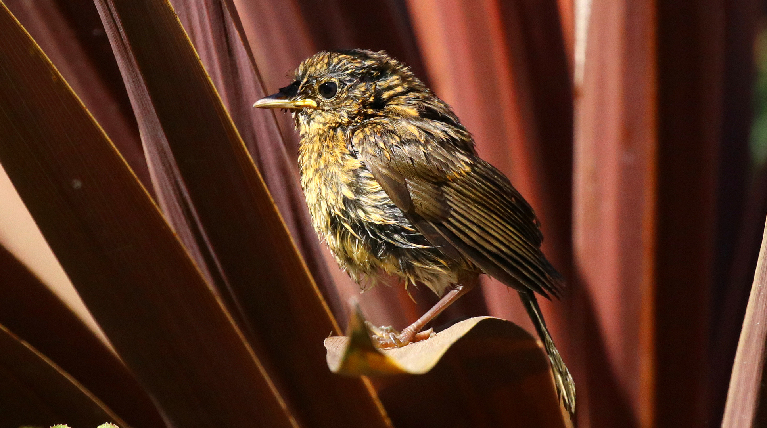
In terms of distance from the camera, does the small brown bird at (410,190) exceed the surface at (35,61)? Yes
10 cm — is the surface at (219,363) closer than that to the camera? No
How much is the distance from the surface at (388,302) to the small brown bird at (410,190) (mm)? 42 mm
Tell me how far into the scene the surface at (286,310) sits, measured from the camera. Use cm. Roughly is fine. 17 cm
